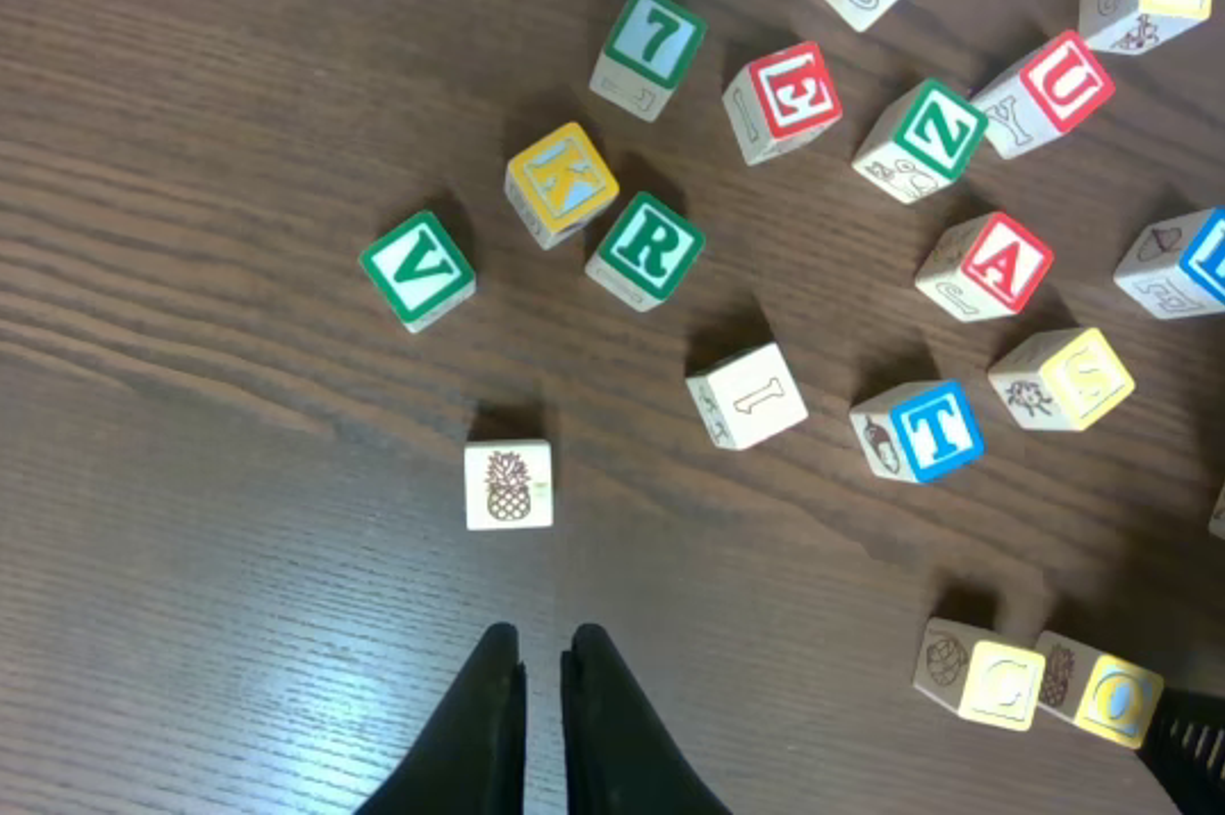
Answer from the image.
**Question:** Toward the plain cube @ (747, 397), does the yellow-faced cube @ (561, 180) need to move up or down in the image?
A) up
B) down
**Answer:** B)

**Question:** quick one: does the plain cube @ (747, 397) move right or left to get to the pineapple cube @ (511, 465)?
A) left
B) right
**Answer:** A)

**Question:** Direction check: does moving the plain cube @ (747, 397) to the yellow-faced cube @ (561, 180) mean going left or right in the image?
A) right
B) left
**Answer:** B)

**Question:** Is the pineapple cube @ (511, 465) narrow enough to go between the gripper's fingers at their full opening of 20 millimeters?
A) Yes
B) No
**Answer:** B)

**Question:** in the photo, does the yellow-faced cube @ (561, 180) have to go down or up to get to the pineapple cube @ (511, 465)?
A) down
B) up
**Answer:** A)

